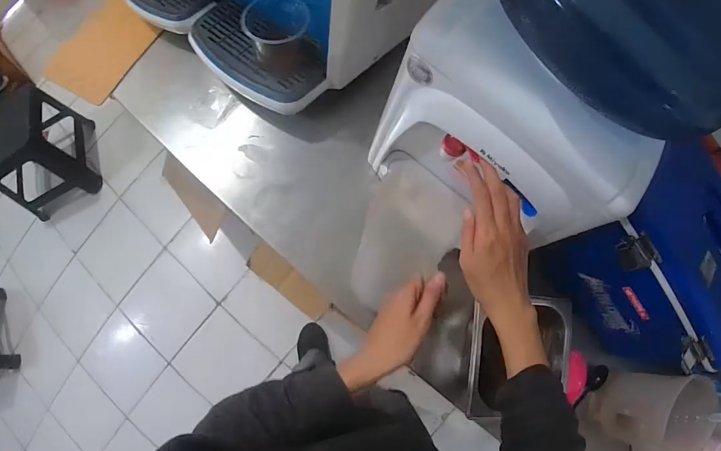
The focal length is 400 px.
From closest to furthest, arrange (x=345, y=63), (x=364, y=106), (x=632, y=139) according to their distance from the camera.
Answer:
(x=632, y=139)
(x=345, y=63)
(x=364, y=106)

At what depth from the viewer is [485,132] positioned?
361 mm

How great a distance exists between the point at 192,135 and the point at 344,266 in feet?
1.097

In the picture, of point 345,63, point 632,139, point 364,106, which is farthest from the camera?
point 364,106

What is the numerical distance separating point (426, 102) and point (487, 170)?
92mm

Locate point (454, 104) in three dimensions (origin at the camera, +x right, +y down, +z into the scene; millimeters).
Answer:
(89, -118, 365)

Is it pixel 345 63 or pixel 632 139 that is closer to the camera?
pixel 632 139

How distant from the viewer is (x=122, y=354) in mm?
1229

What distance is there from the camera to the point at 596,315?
1.831 feet

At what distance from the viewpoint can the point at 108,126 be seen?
1400 mm

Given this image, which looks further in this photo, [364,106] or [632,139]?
[364,106]

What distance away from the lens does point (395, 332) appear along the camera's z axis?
37.9cm

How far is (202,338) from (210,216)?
1.631 ft

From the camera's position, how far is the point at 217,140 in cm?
61.8

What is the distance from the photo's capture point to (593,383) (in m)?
0.580

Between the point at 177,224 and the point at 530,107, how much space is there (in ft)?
4.346

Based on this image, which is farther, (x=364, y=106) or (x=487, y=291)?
(x=364, y=106)

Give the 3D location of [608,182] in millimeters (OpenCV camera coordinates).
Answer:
(223, -44, 310)

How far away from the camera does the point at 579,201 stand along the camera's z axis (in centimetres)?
34.8

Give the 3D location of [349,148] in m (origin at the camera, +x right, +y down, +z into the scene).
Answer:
(-0.018, -0.124, 0.638)

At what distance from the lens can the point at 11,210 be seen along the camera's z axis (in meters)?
1.274

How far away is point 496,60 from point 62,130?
176.2cm

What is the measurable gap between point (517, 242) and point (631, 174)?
0.138m
